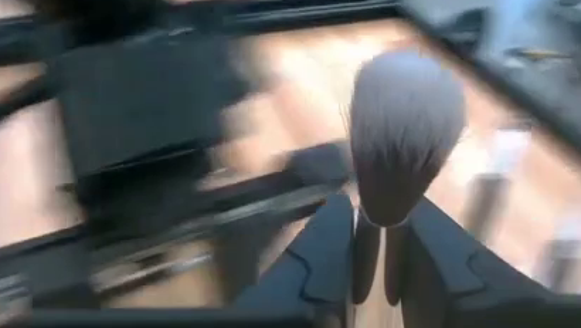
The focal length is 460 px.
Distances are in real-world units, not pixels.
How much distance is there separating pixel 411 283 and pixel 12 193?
13.89 inches

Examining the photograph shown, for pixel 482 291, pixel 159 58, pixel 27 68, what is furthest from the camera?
pixel 27 68

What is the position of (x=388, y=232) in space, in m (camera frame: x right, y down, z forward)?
(0.018, 0.012, 0.085)

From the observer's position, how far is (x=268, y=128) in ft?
1.41

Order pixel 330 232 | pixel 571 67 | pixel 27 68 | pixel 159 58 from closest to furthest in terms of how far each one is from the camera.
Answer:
pixel 330 232
pixel 159 58
pixel 27 68
pixel 571 67

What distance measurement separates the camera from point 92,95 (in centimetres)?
15.3

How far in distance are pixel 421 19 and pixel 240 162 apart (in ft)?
1.16

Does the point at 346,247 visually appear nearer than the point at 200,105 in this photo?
Yes

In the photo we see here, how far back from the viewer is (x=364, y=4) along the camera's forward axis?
615mm

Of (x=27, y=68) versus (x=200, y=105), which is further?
(x=27, y=68)

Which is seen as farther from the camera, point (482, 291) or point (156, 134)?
point (156, 134)

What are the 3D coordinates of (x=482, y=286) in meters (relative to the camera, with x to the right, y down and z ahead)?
(0.027, 0.017, 0.064)

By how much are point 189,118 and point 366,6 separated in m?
0.52

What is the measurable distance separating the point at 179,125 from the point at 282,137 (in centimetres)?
27.1

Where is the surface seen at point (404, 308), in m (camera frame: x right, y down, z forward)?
(0.021, 0.026, 0.083)

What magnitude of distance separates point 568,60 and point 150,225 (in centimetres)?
268.8

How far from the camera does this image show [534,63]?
226.6 centimetres

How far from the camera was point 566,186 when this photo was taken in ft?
1.29

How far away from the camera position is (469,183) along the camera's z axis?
0.39 meters

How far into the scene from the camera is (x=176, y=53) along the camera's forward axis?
149mm

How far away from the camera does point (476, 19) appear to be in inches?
22.28

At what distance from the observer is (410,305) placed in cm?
7.9

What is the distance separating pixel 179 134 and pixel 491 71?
45.5 centimetres
